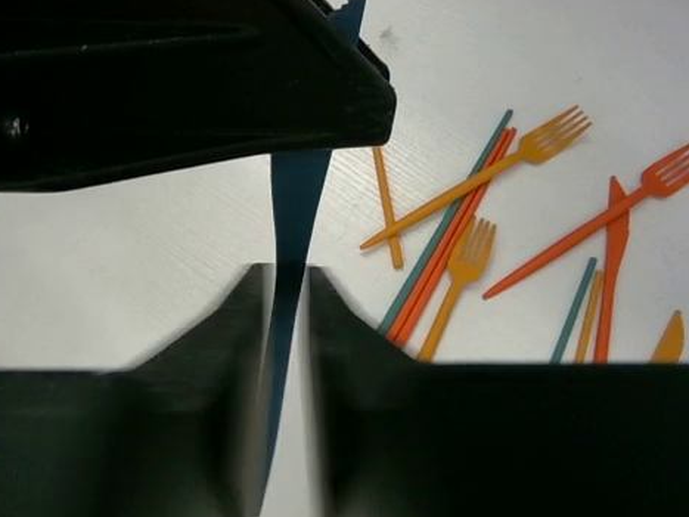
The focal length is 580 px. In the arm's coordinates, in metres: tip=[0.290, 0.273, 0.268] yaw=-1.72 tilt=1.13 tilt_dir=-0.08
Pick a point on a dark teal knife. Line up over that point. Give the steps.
Dark teal knife: at (298, 198)
Where the gripper would land: (284, 277)
Error right in the picture ≈ 0.006 m
Error up in the picture ≈ 0.017 m
Picture right, in the arm's axes = (cos(yaw), sin(yaw)) = (cos(-1.72), sin(-1.72)) = (-0.149, -0.989)
Picture up, in the arm's axes = (-sin(yaw), cos(yaw)) = (0.989, -0.149)
Move = error right × picture right + error up × picture up = 0.006 × (-0.149, -0.989) + 0.017 × (0.989, -0.149) = (0.016, -0.008) m
Goal = tip + move = (0.290, 0.273) + (0.016, -0.008) = (0.306, 0.265) m
Distance to move = √(0.016² + (-0.008)²) = 0.018 m
Lined up to begin with (within 0.02 m)? 0.018 < 0.02, so yes
